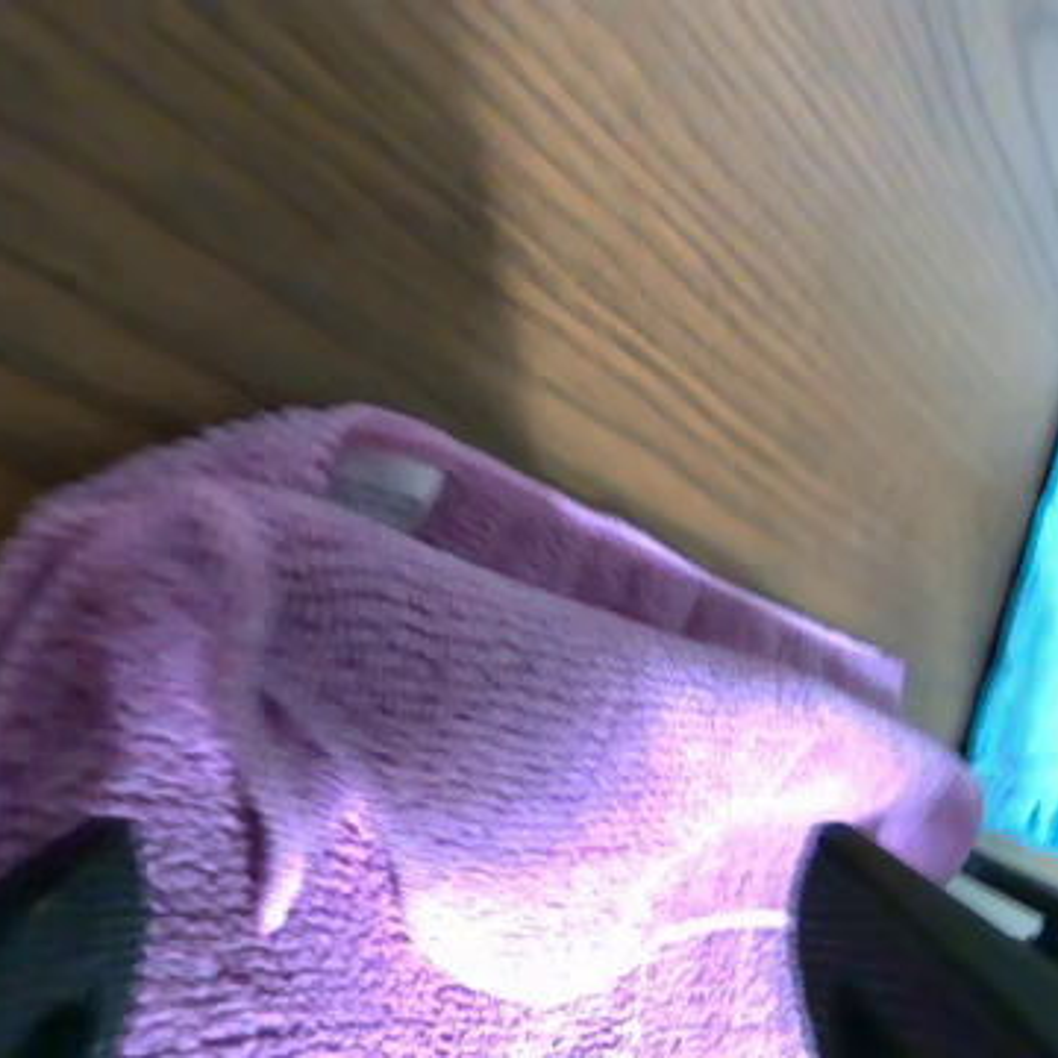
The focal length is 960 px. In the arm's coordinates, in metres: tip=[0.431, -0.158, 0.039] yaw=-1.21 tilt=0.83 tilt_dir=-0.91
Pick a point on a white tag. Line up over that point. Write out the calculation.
White tag: pixel (383, 483)
Spot straight below the gripper: (284, 774)
Error right in the image ≈ 0.029 m
Error up in the image ≈ 0.030 m
Image right, in the arm's axes = (cos(yaw), sin(yaw)) = (cos(-1.21), sin(-1.21)) = (0.353, -0.936)
Image up, in the arm's axes = (-sin(yaw), cos(yaw)) = (0.936, 0.353)
Move = error right · image right + error up · image up = 0.029 · (0.353, -0.936) + 0.030 · (0.936, 0.353) = (0.038, -0.017) m
New position = tip + move = (0.431, -0.158) + (0.038, -0.017) = (0.469, -0.175) m
Length of the move = √(0.038² + (-0.017)²) = 0.042 m
Lined up to begin with (within 0.02 m)? 0.042 ≥ 0.02, so no
